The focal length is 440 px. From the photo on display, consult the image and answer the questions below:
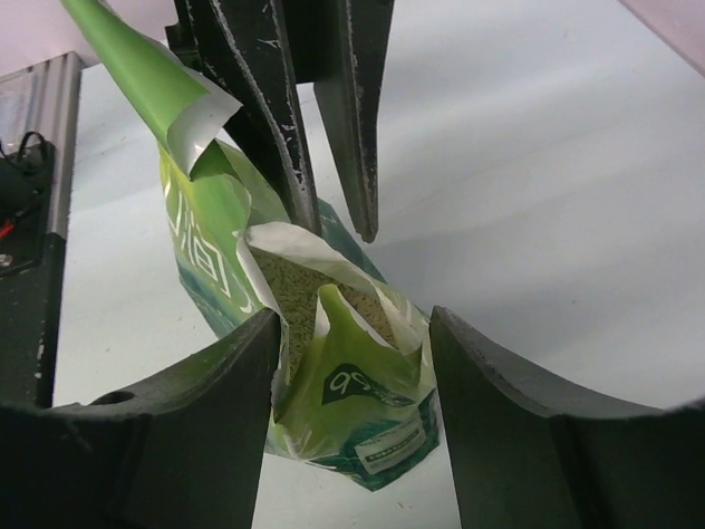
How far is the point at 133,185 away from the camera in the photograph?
522 mm

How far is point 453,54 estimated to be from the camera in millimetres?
528

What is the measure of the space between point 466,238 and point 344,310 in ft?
0.93

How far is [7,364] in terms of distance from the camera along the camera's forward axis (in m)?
0.43

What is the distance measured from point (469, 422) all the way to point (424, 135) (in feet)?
1.36

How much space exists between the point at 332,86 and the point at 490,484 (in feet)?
0.45

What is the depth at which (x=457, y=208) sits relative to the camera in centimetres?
41.8

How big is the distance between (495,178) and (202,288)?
0.31 metres

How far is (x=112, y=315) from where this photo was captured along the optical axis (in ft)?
1.43

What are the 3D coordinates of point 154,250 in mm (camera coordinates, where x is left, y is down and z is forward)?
(211, -15, 466)

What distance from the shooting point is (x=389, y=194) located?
1.450 ft

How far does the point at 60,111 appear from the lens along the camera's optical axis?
2.025 ft

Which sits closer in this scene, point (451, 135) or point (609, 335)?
point (609, 335)

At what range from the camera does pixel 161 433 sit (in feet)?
0.20

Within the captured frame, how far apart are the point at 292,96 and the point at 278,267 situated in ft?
0.18

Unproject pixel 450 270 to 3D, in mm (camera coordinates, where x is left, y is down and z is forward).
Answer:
(-87, 5, 388)

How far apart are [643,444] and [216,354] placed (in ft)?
0.28

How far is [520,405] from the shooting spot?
69 mm

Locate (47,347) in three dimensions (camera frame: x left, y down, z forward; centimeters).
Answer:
(30.2, 8.2, 43.0)

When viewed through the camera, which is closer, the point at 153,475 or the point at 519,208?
the point at 153,475

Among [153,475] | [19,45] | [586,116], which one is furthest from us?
[19,45]

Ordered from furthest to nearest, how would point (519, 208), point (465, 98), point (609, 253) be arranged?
point (465, 98)
point (519, 208)
point (609, 253)

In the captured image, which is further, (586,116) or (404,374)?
(586,116)
